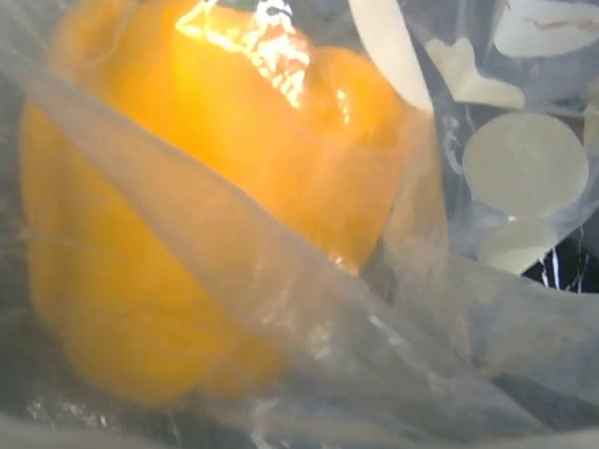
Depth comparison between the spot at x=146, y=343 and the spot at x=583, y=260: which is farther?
spot at x=583, y=260
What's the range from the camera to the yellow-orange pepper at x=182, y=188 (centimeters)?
11.9
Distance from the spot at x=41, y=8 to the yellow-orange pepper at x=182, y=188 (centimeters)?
5.9
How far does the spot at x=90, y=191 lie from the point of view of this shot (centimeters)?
11.9
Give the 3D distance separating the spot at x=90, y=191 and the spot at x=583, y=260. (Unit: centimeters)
29.3
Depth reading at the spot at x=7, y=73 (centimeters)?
12.3
